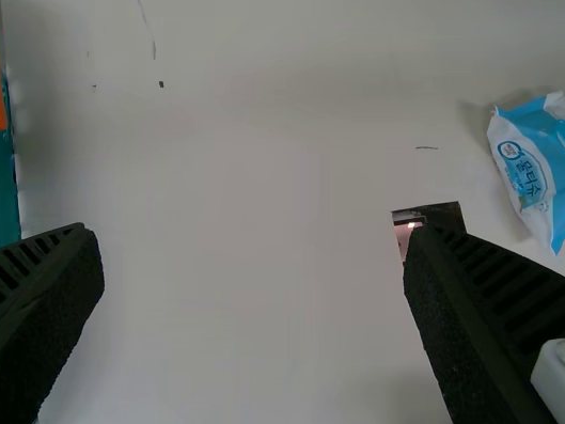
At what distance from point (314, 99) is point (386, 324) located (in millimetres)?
215

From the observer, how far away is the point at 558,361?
6.4 cm

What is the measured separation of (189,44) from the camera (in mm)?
386

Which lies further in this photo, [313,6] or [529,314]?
[313,6]

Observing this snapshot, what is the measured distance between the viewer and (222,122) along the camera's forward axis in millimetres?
377

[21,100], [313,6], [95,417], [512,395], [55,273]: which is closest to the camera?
[512,395]

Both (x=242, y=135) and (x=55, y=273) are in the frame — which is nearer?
(x=55, y=273)

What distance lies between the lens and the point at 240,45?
394mm

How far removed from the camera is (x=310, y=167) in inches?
15.00

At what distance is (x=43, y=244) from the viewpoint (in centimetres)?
10.2

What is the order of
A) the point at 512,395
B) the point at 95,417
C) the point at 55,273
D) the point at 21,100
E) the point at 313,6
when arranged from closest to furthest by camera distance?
the point at 512,395 → the point at 55,273 → the point at 95,417 → the point at 21,100 → the point at 313,6

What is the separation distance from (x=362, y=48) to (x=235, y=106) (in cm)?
14.4

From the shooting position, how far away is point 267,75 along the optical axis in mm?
392

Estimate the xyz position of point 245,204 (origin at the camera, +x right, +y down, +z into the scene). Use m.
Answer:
(-0.033, -0.007, 0.366)

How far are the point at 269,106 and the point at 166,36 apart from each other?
0.385ft

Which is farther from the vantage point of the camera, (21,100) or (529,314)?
(21,100)

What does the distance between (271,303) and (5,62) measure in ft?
1.028

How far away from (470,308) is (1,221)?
0.312m

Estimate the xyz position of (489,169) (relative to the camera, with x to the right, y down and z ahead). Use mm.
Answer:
(204, -42, 407)

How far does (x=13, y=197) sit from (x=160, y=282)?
13.5 centimetres

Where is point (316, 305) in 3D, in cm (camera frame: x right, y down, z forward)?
(2.9, 8.0, 35.9)

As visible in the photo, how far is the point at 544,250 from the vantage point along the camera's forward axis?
40.0 centimetres

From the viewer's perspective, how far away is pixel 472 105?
0.418 m
